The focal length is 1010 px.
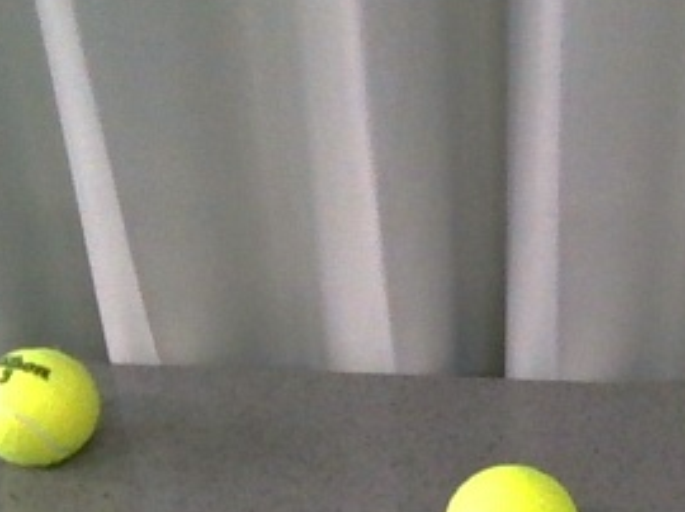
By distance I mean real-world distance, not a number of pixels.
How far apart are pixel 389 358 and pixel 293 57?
8.20 inches

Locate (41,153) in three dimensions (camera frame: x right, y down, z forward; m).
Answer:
(-0.196, -0.065, 0.725)

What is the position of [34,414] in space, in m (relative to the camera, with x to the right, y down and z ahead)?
(-0.173, 0.092, 0.603)

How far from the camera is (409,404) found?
67.4 centimetres

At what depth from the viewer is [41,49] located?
0.683 meters

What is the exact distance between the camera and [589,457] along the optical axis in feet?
1.964

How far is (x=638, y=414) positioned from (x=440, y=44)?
266 mm

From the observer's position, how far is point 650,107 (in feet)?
2.012

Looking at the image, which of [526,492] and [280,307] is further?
[280,307]

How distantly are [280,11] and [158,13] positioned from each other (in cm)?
7.3

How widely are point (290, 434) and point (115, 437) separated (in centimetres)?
11.0

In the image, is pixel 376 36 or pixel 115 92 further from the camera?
pixel 115 92

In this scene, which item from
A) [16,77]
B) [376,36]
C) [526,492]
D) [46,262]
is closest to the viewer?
[526,492]

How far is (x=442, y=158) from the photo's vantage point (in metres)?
0.650

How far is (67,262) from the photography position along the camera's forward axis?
0.758 m

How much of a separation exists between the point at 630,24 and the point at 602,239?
136 millimetres

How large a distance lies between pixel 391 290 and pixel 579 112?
17.0 cm

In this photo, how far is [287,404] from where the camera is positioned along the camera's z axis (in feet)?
2.250

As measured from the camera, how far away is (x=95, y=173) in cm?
67.8

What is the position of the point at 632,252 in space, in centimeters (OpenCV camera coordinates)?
(19.1, -0.3, 65.4)

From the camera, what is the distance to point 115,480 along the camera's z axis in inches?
24.18

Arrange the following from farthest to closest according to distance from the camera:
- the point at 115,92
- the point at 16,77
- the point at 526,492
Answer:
the point at 16,77, the point at 115,92, the point at 526,492

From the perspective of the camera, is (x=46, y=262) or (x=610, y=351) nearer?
(x=610, y=351)
